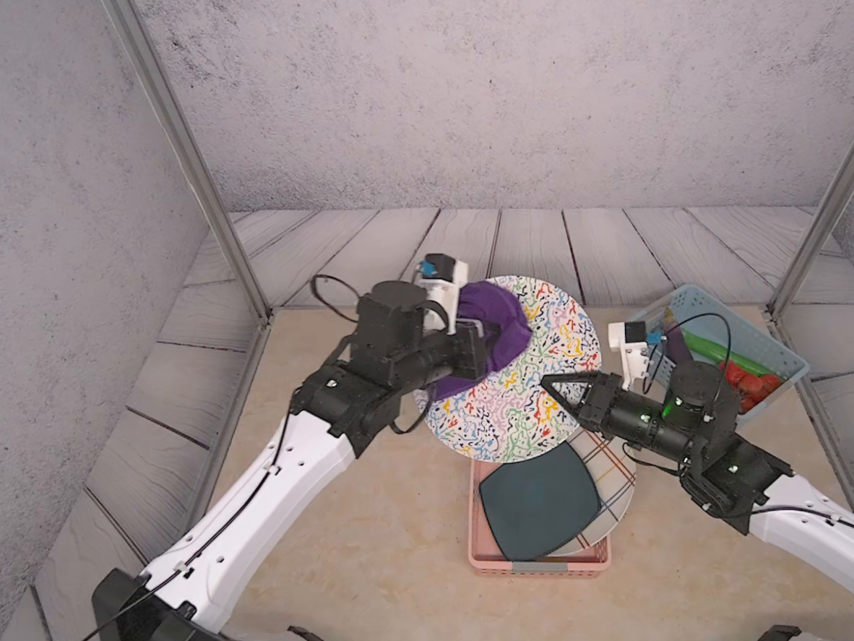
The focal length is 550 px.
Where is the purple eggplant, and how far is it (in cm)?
(675, 347), 114.2 cm
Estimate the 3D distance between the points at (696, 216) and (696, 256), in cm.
10.9
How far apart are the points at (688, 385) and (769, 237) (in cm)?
74.2
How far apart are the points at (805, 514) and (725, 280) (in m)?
0.817
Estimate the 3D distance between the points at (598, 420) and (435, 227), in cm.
64.6
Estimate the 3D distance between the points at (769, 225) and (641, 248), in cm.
25.5
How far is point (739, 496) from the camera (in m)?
0.535
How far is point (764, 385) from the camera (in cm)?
103.2
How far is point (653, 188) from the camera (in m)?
1.042
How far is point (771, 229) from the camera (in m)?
1.118
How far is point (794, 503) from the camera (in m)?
0.520
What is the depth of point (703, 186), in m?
1.045
